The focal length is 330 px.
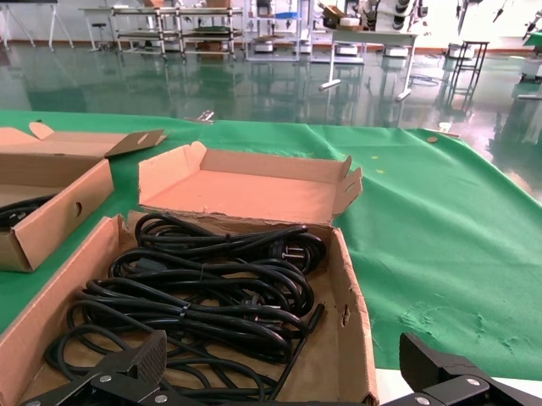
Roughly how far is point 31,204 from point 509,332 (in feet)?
1.64

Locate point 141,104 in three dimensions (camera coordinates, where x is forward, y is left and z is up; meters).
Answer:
(3.235, 1.281, 0.981)

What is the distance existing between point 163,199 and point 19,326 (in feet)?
0.70

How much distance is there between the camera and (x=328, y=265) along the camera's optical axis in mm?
332

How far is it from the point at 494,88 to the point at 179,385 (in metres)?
4.20

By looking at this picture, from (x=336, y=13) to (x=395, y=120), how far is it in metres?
1.09

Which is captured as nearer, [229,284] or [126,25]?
[229,284]

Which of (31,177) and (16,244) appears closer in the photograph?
(16,244)

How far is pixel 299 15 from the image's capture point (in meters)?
4.14

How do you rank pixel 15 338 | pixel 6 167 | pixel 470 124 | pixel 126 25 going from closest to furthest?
pixel 15 338, pixel 6 167, pixel 470 124, pixel 126 25

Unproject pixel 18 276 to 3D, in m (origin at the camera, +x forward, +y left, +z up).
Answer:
(0.337, 0.261, -0.074)

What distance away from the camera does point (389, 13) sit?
2571 millimetres

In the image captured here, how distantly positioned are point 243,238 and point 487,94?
3.85m

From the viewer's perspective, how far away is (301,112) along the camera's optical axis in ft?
9.75

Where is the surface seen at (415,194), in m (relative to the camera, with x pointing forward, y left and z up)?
(0.463, -0.200, 0.013)

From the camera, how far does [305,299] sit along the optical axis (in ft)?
0.92

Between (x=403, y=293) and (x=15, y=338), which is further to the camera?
(x=403, y=293)

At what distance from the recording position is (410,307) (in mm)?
297

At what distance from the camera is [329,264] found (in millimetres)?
328

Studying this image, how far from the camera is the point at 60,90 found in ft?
11.70

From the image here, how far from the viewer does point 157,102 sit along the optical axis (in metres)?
3.26

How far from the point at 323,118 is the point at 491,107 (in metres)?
1.57

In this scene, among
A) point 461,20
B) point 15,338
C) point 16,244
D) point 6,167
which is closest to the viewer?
point 15,338
